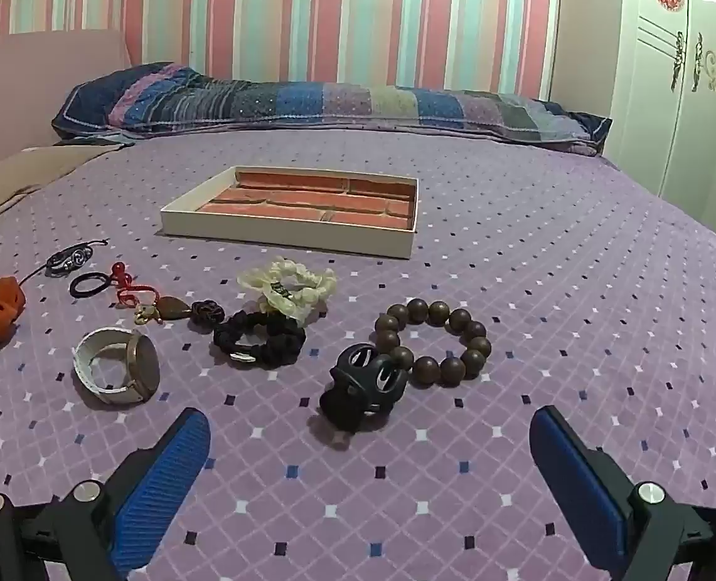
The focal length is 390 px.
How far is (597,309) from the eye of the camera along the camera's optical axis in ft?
1.210

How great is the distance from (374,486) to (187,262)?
319 millimetres

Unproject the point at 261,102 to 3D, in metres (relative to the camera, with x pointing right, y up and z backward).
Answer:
(-0.339, 0.659, -1.216)

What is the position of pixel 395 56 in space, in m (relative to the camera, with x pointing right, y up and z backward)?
(0.177, 1.159, -1.663)

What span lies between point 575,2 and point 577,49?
0.281m

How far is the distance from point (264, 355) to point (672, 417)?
0.345 m

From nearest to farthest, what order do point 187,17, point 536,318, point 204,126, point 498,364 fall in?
point 498,364, point 536,318, point 204,126, point 187,17

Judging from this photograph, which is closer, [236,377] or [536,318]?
[236,377]

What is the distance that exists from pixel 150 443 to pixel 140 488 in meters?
0.186

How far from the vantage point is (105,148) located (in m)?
0.982

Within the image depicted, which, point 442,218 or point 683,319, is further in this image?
point 442,218

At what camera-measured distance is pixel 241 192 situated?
0.633 metres

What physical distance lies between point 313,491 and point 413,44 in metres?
1.975

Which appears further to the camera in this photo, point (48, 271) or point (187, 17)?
point (187, 17)

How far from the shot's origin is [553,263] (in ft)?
1.527

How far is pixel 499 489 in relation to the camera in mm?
207

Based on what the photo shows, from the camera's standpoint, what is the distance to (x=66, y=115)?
3.612ft

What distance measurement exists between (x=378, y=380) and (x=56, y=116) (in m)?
1.668

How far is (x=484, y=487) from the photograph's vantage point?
0.685 feet

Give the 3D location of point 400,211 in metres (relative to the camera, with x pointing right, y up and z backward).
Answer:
(0.063, 0.120, -0.579)

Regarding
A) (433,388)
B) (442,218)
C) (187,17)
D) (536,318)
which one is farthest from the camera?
(187,17)

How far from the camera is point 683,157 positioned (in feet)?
4.127

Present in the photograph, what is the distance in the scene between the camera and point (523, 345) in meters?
0.315
